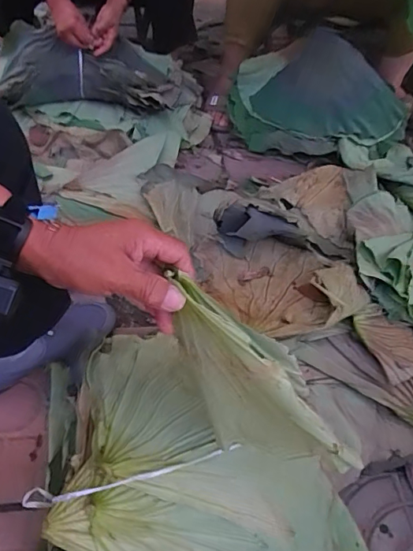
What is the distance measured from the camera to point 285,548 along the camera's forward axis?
62.2 cm

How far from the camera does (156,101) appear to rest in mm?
1281

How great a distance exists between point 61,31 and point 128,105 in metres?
0.251

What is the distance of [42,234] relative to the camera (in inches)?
15.52

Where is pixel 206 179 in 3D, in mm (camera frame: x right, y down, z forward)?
(-1, -262, 1277)

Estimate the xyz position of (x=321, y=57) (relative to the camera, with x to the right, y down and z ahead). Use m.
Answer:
(0.346, -0.659, 1.415)

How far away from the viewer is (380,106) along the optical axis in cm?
143.6

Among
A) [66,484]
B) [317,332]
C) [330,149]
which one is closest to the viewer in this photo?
[66,484]

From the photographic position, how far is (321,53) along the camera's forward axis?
1.428m

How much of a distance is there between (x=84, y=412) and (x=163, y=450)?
0.137 metres

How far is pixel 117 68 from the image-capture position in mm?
1269

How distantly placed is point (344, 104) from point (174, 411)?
1.058 metres

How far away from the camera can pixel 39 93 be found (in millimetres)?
1330

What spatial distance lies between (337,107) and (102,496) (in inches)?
47.00

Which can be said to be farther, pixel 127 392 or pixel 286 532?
pixel 127 392

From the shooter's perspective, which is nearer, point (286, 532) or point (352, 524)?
point (286, 532)

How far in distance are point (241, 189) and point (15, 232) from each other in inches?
36.24

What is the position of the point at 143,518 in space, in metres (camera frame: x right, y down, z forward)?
(-0.075, 0.291, 0.571)

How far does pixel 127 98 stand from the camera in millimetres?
1288

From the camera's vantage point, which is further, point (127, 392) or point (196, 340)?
point (127, 392)

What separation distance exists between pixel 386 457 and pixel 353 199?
61.8cm

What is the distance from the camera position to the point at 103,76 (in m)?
1.276

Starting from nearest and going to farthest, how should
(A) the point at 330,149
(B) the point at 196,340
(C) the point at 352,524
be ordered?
1. (B) the point at 196,340
2. (C) the point at 352,524
3. (A) the point at 330,149
